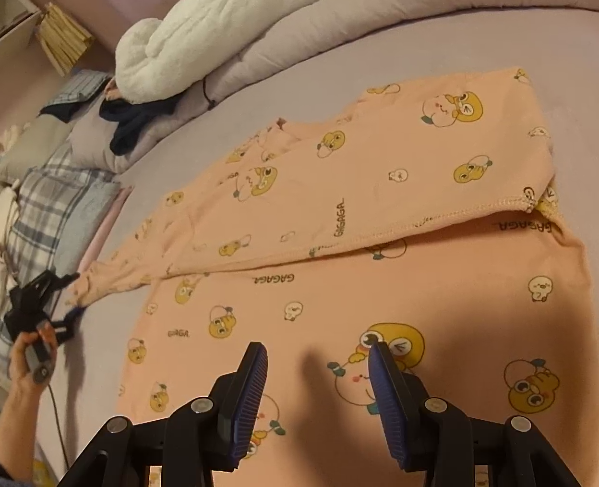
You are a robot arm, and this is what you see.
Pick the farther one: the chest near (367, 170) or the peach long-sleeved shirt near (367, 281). the chest
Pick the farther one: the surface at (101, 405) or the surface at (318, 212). the surface at (101, 405)
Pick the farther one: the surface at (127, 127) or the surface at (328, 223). the surface at (127, 127)
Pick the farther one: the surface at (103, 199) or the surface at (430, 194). the surface at (103, 199)
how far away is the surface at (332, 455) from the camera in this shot approx. 109 millimeters
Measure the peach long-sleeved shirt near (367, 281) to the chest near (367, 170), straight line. approx. 81 millimeters
